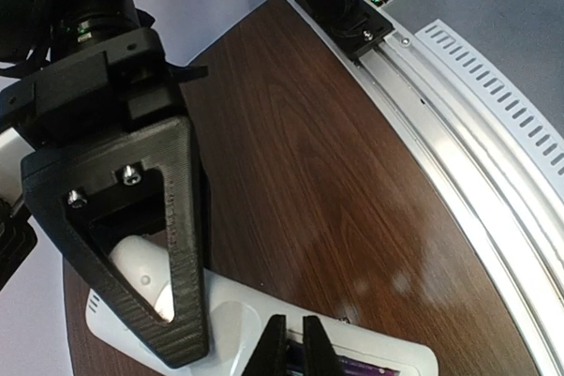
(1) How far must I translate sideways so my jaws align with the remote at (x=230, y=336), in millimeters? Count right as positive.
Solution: -21
